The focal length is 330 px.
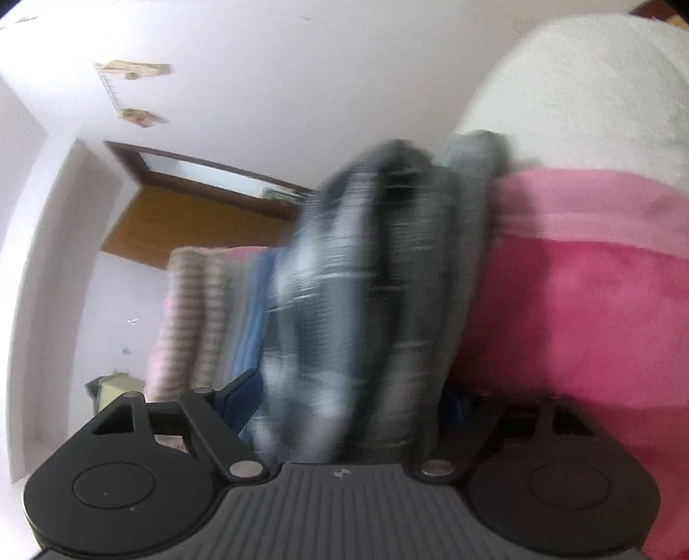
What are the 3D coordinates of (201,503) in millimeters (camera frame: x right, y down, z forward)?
(-25, 39, 43)

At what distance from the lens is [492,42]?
64.9cm

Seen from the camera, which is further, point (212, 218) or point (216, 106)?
point (212, 218)

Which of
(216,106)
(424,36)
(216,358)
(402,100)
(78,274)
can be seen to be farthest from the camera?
(78,274)

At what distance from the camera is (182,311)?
0.29m

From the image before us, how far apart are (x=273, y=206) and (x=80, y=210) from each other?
1769 millimetres

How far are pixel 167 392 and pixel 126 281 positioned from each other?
2.59 metres

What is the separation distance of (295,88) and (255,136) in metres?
0.44

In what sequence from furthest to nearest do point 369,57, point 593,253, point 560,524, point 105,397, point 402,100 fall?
point 105,397, point 402,100, point 369,57, point 593,253, point 560,524

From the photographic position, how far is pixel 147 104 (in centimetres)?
118.4

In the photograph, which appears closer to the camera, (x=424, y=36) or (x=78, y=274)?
(x=424, y=36)

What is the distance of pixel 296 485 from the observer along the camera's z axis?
51 mm

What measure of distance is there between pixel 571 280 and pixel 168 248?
2.44 metres

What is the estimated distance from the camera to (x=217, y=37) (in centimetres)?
79.8

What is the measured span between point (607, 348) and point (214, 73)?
135.5cm

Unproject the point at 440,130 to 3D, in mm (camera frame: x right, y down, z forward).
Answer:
(367, -581, 1123)

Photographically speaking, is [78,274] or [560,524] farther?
[78,274]

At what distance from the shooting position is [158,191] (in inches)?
91.05

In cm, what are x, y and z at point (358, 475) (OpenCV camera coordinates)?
(0.3, 3.7, 5.4)

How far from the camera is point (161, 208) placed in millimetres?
2243

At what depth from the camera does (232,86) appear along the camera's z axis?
1061mm

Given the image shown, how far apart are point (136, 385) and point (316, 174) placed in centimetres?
202.0

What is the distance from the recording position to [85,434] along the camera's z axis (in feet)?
0.18
